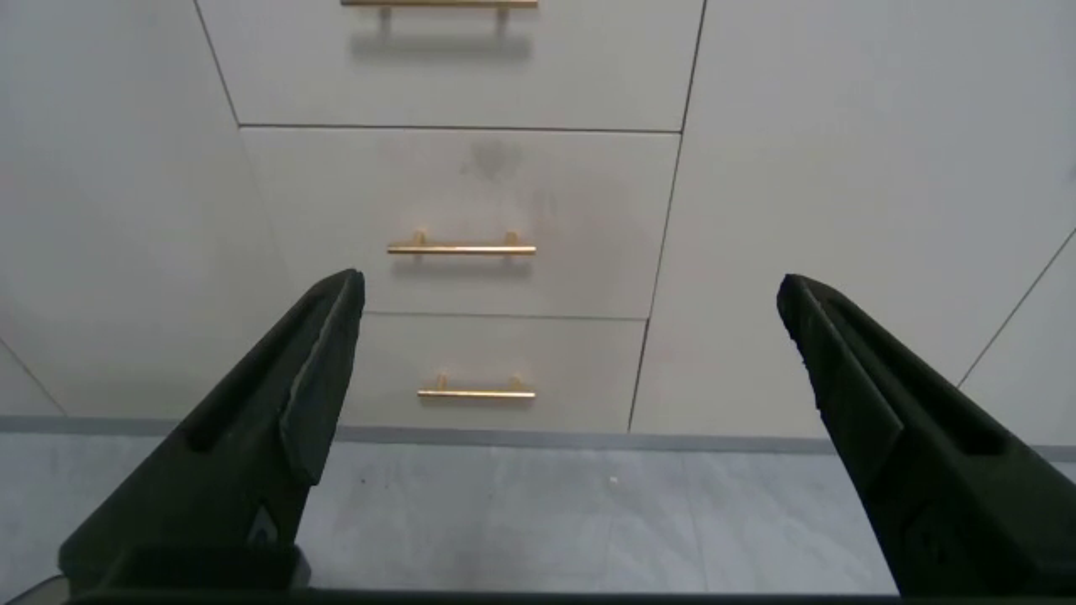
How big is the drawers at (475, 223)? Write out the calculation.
Actual size ≈ 38.8 cm
Edge pixels: (273, 220), (661, 227)
Apparent size = sqrt((661 - 273)^2 + (227 - 220)^2) = 388 px
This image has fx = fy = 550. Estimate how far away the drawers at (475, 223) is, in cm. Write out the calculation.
Distance = focal length * actual size / apparent size = 550 * 38.8 / 388 = 55.0 cm
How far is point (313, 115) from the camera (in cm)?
48.4
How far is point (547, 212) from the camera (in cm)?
53.5
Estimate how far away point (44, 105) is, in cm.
49.1
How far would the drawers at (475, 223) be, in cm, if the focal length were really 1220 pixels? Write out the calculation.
Distance = focal length * actual size / apparent size = 1220 * 38.8 / 388 = 122.0 cm
